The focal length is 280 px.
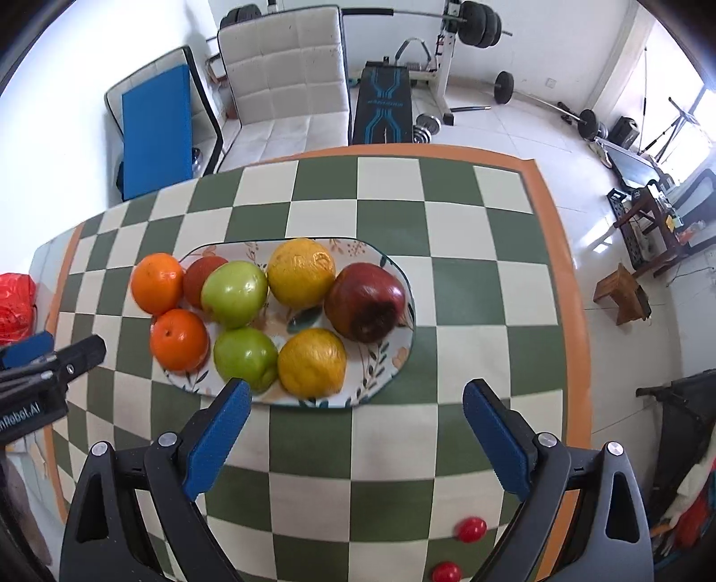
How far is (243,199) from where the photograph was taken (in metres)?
0.321

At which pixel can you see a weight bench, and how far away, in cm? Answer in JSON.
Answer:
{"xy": [385, 103], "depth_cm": 117.3}

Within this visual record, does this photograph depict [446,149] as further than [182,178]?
No

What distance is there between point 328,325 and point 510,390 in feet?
0.651

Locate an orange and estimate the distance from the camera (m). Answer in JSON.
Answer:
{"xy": [157, 283], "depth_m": 0.215}

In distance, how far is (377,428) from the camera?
0.239m

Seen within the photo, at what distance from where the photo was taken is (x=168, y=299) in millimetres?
224

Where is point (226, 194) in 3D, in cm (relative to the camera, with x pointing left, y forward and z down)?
(17.7, 32.7, -14.9)

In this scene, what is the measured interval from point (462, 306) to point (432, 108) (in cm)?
179.3

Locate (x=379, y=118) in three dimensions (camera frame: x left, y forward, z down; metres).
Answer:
(-0.120, 1.158, -0.932)

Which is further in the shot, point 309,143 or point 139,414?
point 309,143

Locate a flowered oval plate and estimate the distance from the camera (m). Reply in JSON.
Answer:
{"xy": [385, 358], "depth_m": 0.241}

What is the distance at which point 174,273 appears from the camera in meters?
0.227

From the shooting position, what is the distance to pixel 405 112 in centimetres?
115.8

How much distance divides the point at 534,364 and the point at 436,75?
6.343 ft

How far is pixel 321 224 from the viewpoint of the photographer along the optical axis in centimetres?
30.4

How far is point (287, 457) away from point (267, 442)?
24 mm

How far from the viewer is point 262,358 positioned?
21.0cm

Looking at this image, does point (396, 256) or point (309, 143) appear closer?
point (396, 256)

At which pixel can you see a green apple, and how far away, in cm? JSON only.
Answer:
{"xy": [233, 293], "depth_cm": 20.0}

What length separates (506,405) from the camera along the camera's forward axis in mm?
238
